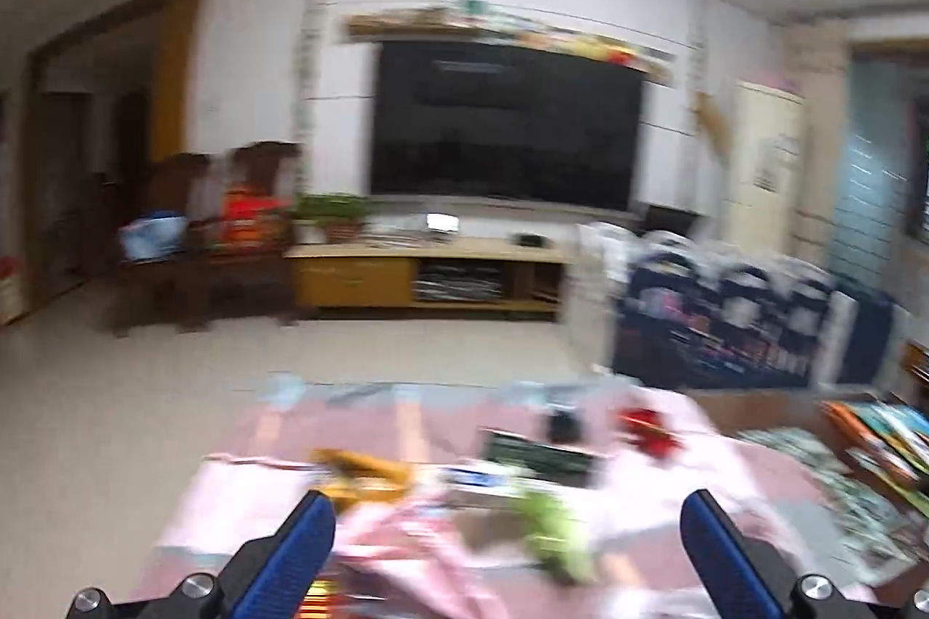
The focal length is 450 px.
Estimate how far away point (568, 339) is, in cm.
223.4
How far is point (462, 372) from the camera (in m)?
1.871
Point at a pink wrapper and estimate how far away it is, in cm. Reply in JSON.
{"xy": [422, 559], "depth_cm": 31.1}
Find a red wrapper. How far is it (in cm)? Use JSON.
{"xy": [650, 432], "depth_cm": 53.8}
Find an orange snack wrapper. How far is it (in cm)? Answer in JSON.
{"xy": [360, 472], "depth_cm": 37.4}
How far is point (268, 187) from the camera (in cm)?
227.5
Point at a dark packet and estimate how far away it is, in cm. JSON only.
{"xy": [538, 457], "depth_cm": 48.7}
